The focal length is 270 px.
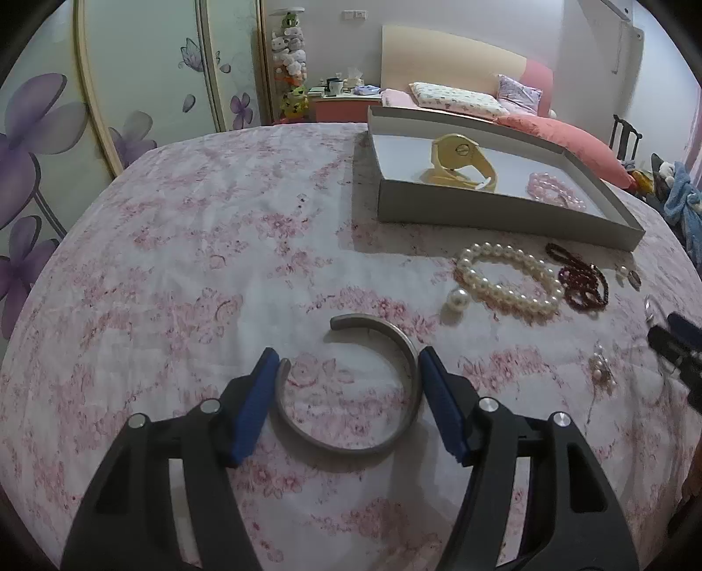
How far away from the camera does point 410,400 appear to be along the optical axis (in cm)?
11.2

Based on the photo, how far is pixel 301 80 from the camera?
4.889 feet

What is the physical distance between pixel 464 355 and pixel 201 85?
4.883ft

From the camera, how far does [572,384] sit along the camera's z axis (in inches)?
4.28

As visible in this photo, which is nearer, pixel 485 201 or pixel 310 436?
pixel 310 436

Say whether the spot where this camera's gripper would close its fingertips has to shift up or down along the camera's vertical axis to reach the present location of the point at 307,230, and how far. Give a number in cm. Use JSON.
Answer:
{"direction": "up", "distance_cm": 7.3}

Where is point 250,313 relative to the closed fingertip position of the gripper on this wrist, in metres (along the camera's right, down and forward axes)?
(-0.054, -0.020, 0.009)

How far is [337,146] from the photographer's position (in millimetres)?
274

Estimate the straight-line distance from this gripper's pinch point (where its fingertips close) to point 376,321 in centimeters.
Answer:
2.2

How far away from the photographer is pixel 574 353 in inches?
4.75

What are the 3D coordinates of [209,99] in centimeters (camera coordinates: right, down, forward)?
(-71.9, -95.2, 98.8)

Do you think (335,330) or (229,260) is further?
(229,260)

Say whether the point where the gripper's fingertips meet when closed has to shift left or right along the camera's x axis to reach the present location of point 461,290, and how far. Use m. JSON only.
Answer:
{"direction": "right", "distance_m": 0.060}

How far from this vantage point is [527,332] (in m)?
0.13

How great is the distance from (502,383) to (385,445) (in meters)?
0.07

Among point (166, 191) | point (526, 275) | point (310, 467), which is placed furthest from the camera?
point (166, 191)

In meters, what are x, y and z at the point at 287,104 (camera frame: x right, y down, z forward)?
(-0.463, -1.328, 1.610)

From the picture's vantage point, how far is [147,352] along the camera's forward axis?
0.395ft

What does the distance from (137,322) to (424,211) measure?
0.674ft

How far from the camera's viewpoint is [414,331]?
0.13 m

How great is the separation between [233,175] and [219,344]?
18.8cm

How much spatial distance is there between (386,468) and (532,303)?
0.408ft

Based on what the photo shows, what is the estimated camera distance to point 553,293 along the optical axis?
146 mm

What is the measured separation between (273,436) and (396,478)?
0.06m

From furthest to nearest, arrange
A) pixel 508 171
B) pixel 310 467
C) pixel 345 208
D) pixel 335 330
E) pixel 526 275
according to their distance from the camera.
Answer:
pixel 508 171 → pixel 345 208 → pixel 526 275 → pixel 335 330 → pixel 310 467

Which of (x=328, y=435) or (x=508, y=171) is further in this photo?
(x=508, y=171)

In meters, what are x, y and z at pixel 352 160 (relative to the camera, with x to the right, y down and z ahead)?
(0.002, -0.125, 0.249)
